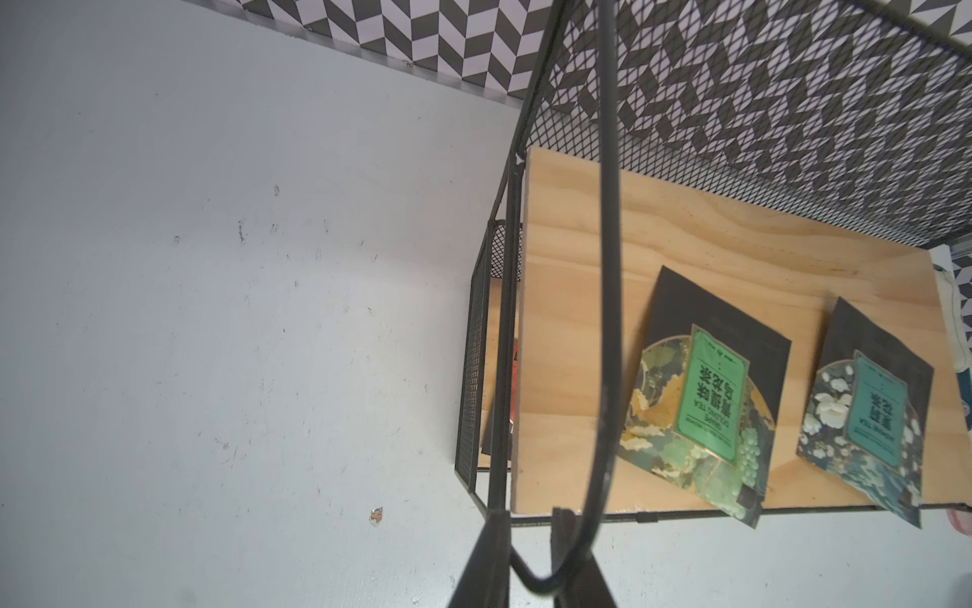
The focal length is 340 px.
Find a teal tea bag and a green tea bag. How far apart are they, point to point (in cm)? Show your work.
Teal tea bag: at (873, 417), depth ~ 19.1 cm
Green tea bag: at (712, 401), depth ~ 16.3 cm
Offset in the image plane ~ 11.1 cm
Depth offset = 19.1 - 16.3 = 2.8 cm
Distance = sqrt(offset in the image plane**2 + depth offset**2) = sqrt(11.1**2 + 2.8**2) = 11.4 cm
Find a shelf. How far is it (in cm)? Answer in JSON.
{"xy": [578, 222], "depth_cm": 17.7}
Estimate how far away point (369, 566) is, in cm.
25.8
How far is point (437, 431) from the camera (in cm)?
28.5
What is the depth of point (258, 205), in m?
0.281
